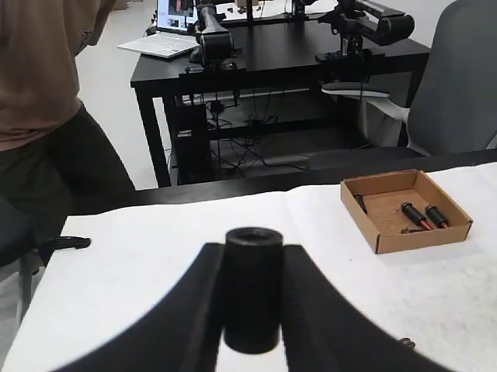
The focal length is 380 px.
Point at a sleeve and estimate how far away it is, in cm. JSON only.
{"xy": [254, 294], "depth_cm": 10.8}
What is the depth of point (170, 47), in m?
1.687
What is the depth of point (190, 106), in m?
2.105
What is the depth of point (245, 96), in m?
2.988
